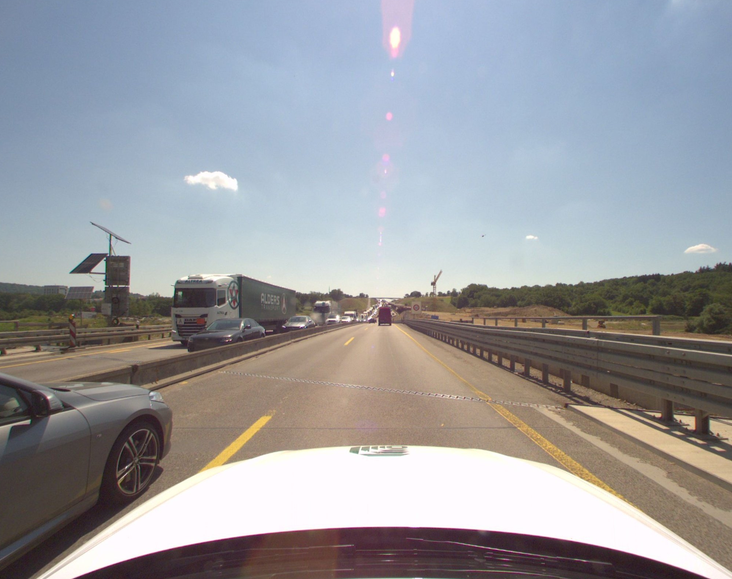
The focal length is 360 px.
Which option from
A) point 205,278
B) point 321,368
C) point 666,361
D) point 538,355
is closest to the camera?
point 666,361

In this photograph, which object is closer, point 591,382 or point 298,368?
point 591,382

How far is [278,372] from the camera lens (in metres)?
9.50

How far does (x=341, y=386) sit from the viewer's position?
7.32 metres

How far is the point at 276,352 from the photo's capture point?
1410 centimetres

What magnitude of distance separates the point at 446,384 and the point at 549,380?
2.53 m

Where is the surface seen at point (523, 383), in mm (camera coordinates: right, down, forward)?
(3370, 2001, 7461)

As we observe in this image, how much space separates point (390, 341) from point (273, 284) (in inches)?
487

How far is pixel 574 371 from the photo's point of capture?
21.3 ft

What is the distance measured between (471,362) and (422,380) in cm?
385

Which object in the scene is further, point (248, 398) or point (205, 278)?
point (205, 278)

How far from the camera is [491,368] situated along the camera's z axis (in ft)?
32.2

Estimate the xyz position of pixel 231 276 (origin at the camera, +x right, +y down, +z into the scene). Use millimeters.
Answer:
(-7675, -671, 20584)

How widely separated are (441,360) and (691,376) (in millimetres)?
7909

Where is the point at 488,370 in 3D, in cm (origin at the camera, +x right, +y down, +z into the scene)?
(326, 216, 934)

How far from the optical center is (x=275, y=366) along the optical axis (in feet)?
34.0

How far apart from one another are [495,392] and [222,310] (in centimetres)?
1600

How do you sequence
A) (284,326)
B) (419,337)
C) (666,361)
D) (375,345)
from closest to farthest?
(666,361), (375,345), (419,337), (284,326)

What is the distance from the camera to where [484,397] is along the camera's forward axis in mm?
6211

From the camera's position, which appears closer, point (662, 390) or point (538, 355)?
point (662, 390)

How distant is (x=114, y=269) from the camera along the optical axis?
2053 cm

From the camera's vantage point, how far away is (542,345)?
7.58m

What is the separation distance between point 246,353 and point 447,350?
792cm
